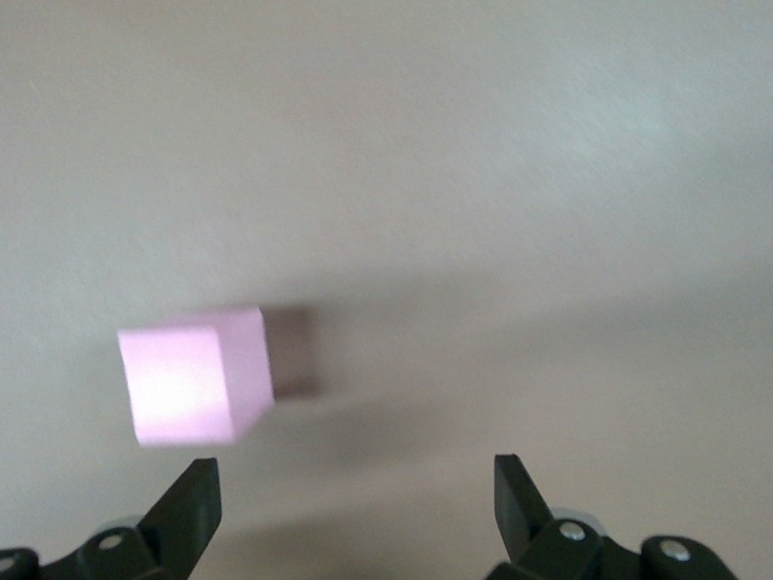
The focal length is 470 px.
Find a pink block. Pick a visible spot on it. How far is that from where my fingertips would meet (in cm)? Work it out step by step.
Where the fingertips would meet: at (358, 462), depth ≈ 16.4 cm
Pink block: at (197, 369), depth ≈ 24.6 cm
Ahead = object depth - fingertip depth = 24.6 - 16.4 = 8.2 cm
Right of the fingertips ≈ -9.0 cm
Down from the fingertips ≈ -1.9 cm
Distance = √(ahead² + right² + down²) = √(8.2² + (-9.0)² + (-1.9)²) = 12.3 cm
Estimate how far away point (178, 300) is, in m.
0.310
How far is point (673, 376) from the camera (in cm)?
27.7
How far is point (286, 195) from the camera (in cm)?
28.9
